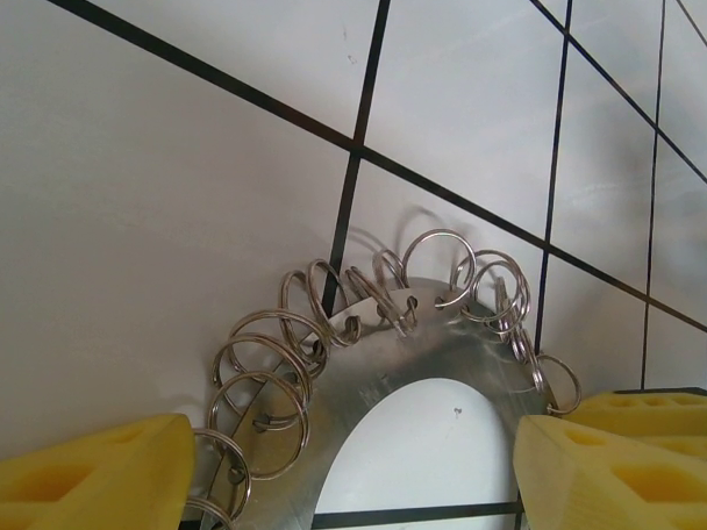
The spot at pixel (237,380) is less than 20 centimeters from camera, true? True or false?
True
What's the z-distance of the spot at pixel (507,396) from the camera in cm? Leave out the unit.
16.5
Can you tell if the spot at pixel (380,474) is closer to the camera than the spot at pixel (50,231)? True or false?
False
How much farther from the viewer is the spot at pixel (652,202) than the spot at pixel (6,23) in cm? Leave out the unit.
17.3
The spot at pixel (402,408) is how far from the camera in cm? Leave out the unit.
13.6
